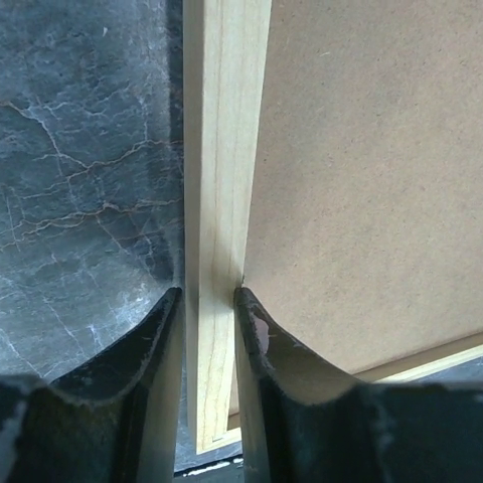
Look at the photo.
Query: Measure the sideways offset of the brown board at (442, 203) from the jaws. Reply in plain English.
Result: It comes to 9.0 centimeters right.
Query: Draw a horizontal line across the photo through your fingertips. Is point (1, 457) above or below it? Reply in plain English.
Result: In the photo, point (1, 457) is below the fingertips.
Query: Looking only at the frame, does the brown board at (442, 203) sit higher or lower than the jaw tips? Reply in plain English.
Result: The brown board at (442, 203) is higher in the frame.
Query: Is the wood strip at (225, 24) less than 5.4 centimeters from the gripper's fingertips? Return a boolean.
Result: False
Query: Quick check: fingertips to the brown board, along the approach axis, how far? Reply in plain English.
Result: 3.6 centimeters along the approach axis.
